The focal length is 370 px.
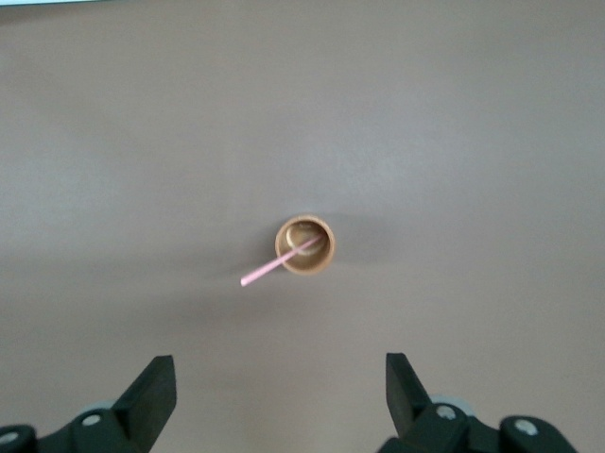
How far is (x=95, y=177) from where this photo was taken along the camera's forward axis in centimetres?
62.3

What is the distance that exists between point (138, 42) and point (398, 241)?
0.547 m

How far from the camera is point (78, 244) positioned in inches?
24.93

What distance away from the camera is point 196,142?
2.016 feet

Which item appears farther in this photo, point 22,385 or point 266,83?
point 22,385

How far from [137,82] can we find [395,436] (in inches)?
29.74

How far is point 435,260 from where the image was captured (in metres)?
0.620

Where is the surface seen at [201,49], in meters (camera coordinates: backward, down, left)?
(-0.602, -0.296, 0.171)

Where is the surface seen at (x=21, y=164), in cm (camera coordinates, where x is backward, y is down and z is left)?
(-62.5, -10.9, 48.9)

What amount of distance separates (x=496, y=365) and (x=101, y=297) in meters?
0.701

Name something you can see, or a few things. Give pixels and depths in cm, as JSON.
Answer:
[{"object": "stick", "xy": [280, 261], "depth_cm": 50.0}]

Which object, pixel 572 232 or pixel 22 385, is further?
pixel 22 385

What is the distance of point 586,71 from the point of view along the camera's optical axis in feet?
1.932

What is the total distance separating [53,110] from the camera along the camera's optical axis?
24.25 inches

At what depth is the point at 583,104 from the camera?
59.3cm

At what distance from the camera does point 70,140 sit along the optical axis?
61.9 cm

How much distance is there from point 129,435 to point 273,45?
2.030ft
